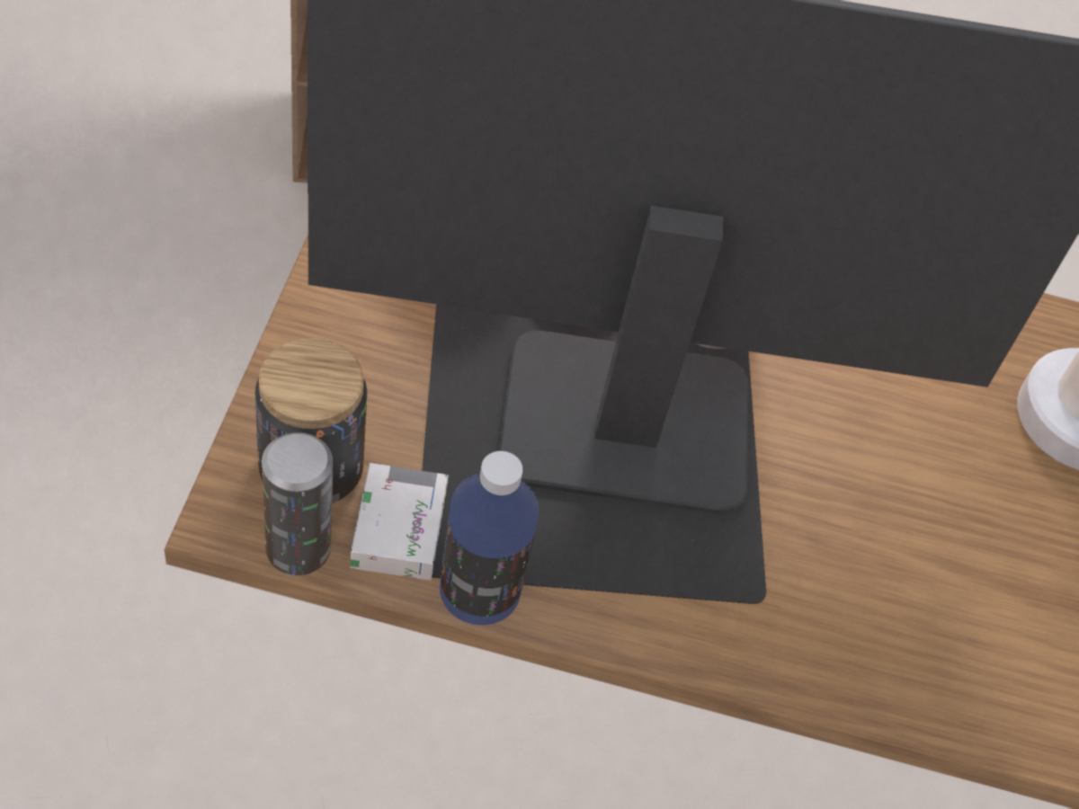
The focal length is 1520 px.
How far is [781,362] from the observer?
1434 millimetres

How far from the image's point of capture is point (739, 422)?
4.494 feet

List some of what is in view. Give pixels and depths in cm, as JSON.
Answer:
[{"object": "bottle", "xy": [488, 542], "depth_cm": 112.8}, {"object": "can", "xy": [298, 502], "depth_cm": 114.5}]

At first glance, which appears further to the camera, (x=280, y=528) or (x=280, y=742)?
(x=280, y=742)

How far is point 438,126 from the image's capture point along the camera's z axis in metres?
1.098

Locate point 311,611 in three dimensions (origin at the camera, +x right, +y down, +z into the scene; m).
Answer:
(-0.309, 0.281, 2.061)

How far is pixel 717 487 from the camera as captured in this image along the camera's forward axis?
1.325 metres

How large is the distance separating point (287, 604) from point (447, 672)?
23.8 cm

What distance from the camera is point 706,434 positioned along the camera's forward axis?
4.453 ft

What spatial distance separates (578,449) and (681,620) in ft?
0.585

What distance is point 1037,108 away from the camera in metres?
1.034

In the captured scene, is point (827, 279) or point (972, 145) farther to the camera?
point (827, 279)

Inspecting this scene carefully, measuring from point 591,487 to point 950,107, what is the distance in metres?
0.451

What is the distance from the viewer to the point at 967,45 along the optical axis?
998 mm

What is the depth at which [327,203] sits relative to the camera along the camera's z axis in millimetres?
1172

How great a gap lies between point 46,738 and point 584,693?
2.275 feet

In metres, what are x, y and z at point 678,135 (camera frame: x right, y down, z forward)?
(0.099, -0.192, 1.083)
